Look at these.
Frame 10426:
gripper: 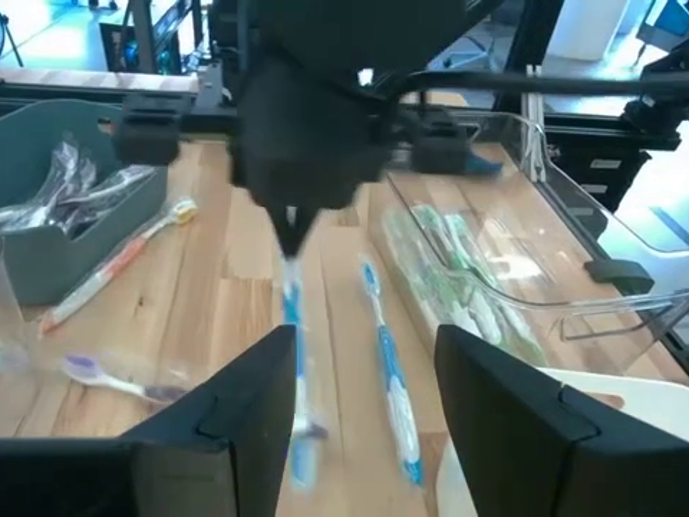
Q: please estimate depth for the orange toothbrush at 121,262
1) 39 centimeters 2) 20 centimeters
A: 1) 39 centimeters
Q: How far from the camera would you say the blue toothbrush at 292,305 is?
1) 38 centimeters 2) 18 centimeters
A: 1) 38 centimeters
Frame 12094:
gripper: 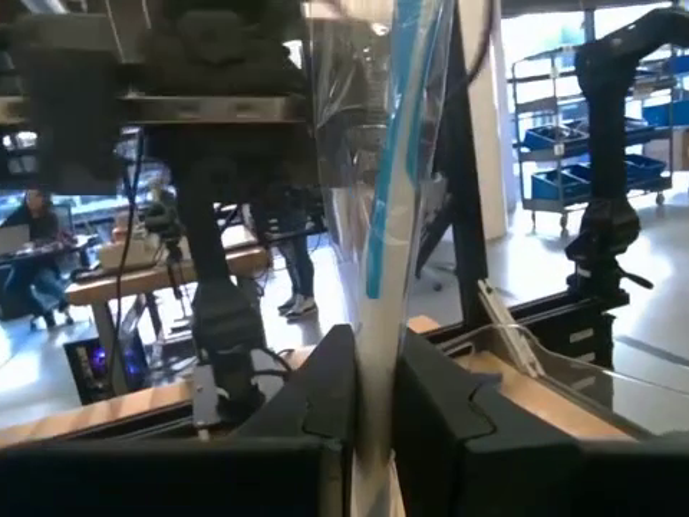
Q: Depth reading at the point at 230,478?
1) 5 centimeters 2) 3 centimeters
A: 2) 3 centimeters
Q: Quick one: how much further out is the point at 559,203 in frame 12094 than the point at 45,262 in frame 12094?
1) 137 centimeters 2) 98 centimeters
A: 1) 137 centimeters
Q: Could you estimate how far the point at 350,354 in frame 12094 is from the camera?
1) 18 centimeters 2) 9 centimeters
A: 2) 9 centimeters
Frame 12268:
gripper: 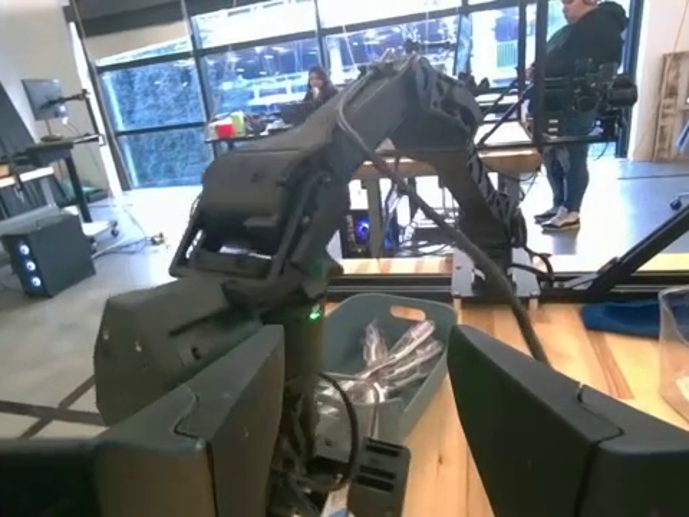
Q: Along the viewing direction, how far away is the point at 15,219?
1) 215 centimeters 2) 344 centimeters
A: 2) 344 centimeters
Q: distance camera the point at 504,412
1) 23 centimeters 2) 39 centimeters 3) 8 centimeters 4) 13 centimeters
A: 3) 8 centimeters
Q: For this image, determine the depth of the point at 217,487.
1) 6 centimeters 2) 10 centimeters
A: 1) 6 centimeters
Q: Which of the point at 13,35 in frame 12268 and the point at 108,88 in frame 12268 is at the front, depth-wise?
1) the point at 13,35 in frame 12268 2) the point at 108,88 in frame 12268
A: 1) the point at 13,35 in frame 12268
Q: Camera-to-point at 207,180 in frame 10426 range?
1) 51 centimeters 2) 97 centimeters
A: 1) 51 centimeters
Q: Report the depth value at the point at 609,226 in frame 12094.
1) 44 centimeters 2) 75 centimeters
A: 2) 75 centimeters
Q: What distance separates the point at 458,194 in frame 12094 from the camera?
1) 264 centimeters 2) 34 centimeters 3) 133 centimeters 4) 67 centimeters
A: 4) 67 centimeters
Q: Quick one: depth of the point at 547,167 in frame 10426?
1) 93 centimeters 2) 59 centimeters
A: 2) 59 centimeters
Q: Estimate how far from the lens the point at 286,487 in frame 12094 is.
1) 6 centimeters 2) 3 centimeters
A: 2) 3 centimeters
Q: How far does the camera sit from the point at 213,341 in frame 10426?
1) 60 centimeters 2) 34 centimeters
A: 2) 34 centimeters
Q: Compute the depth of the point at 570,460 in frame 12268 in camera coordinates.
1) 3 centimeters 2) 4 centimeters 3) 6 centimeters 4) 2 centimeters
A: 3) 6 centimeters
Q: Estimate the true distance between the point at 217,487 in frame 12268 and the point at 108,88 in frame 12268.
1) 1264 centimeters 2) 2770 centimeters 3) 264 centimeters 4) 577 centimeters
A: 4) 577 centimeters
